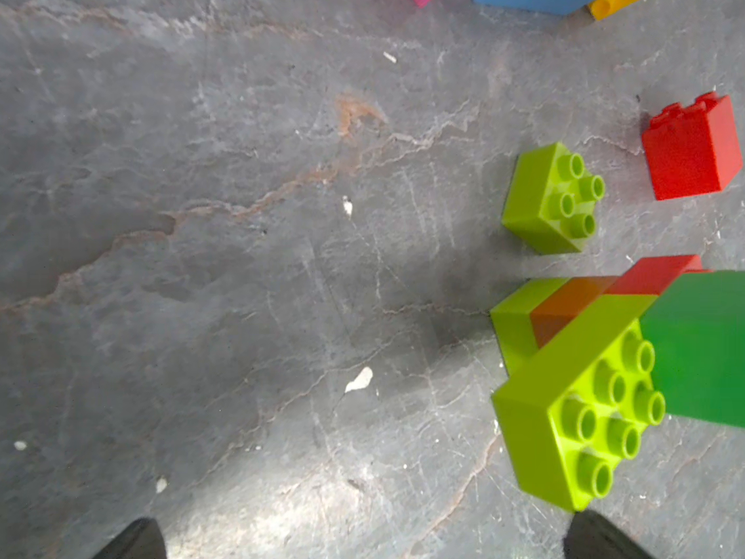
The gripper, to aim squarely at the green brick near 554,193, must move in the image up.
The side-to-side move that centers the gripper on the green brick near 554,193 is 7.6cm to the right.
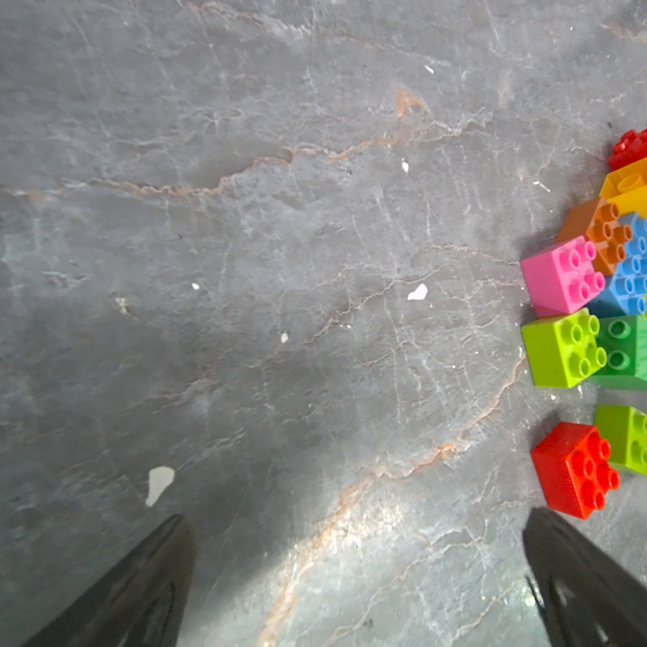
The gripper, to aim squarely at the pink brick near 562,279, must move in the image up.
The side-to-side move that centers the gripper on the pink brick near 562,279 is 10.5cm to the right.
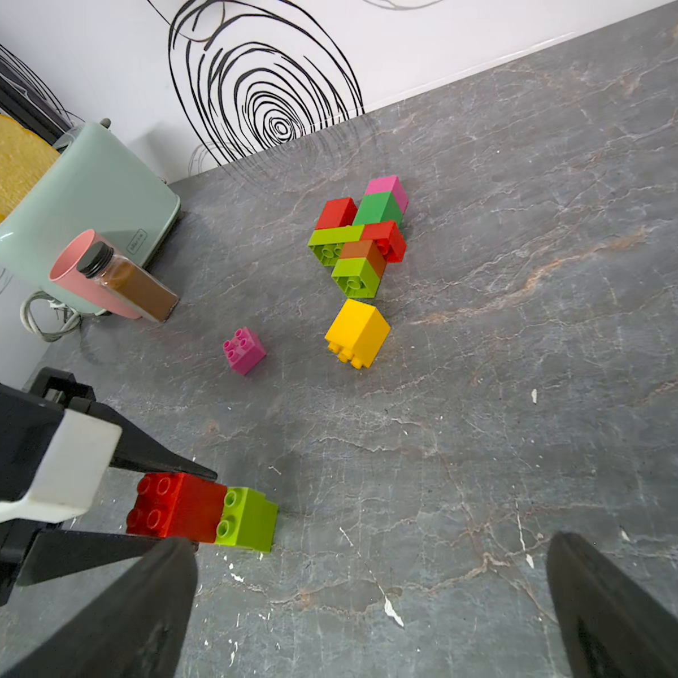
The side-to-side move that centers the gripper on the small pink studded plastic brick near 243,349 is 12.7cm to the left.
